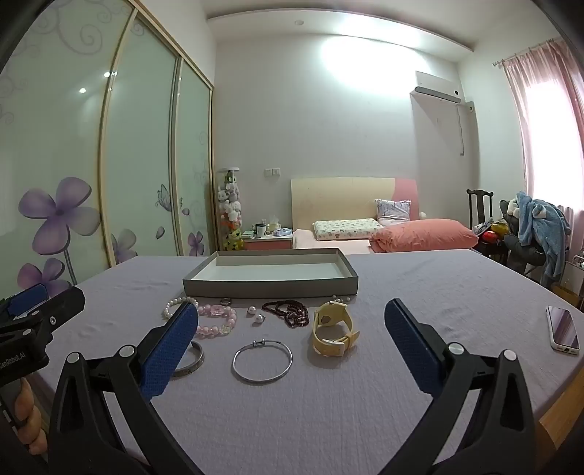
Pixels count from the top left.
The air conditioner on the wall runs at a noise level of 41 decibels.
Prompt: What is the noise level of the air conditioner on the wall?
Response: The air conditioner's noise level is 41 decibels.

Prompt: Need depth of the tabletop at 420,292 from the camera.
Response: 35 centimetres.

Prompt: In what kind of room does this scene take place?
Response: Bedroom

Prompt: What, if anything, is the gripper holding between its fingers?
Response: Nothing

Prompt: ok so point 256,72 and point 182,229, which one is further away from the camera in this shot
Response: Point 256,72.

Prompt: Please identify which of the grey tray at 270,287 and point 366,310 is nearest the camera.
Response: Point 366,310.

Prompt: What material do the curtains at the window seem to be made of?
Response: Fabric

